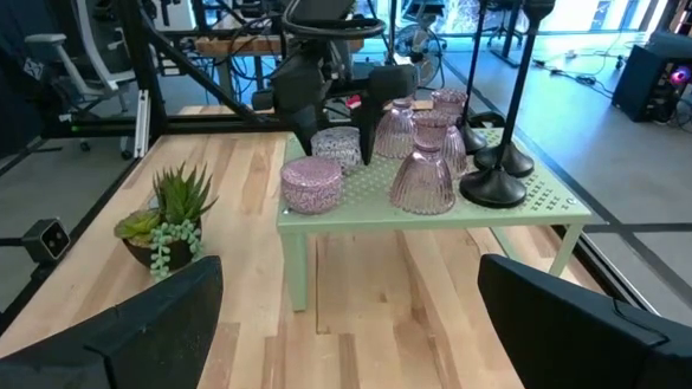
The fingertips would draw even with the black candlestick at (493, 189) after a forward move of 28.6 centimeters.
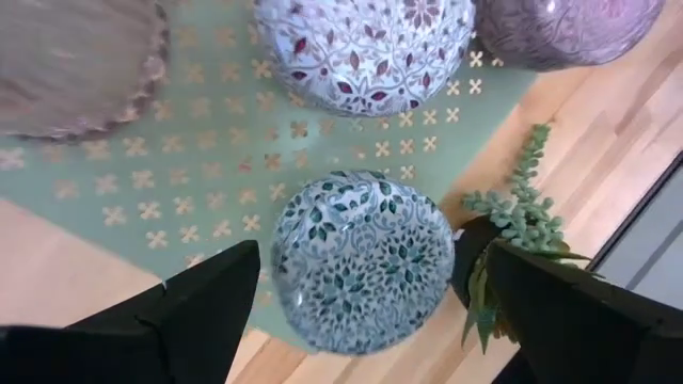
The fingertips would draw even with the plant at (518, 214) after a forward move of 17.2 centimeters.
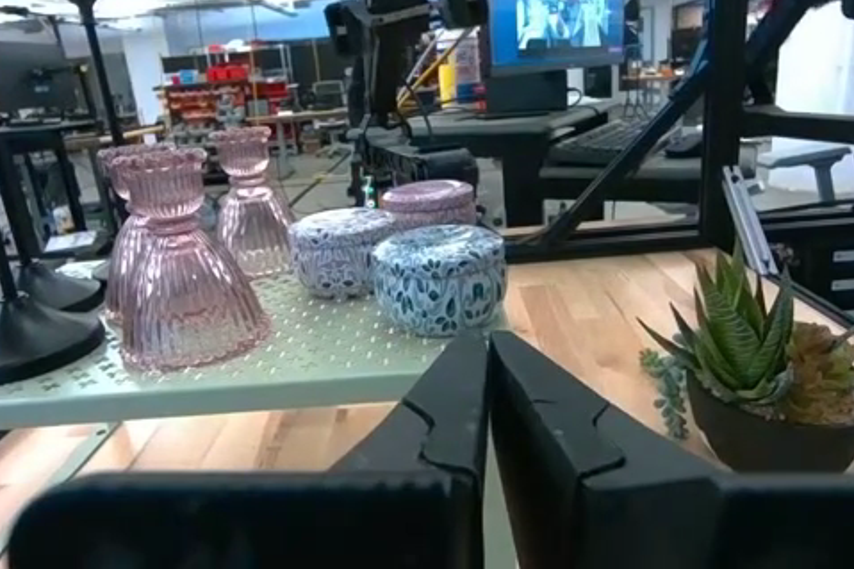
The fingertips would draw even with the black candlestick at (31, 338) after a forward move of 15.2 centimeters.
